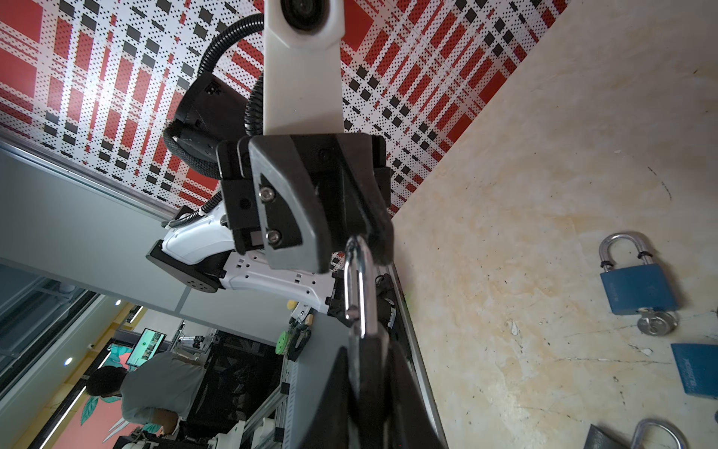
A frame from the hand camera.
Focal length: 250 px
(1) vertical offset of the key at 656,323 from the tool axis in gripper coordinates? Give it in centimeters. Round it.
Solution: down: 9 cm
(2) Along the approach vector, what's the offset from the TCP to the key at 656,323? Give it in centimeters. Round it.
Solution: approximately 10 cm
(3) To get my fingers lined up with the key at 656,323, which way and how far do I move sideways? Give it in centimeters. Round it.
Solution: right: 26 cm
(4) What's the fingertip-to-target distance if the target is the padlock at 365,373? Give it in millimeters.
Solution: approximately 27 mm
